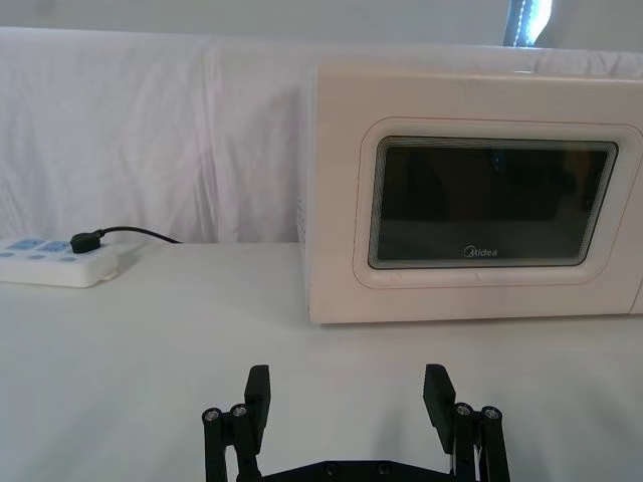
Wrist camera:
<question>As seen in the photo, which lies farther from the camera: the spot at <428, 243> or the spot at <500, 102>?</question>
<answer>The more distant is the spot at <428, 243>.</answer>
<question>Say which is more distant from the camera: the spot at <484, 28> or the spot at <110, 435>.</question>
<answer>It would be the spot at <484, 28>.</answer>
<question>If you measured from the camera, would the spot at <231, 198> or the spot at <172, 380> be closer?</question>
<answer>The spot at <172, 380> is closer.</answer>
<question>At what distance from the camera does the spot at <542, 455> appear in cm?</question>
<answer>The depth is 27 centimetres.</answer>
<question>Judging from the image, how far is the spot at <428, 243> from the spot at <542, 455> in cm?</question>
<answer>Just about 19 centimetres.</answer>
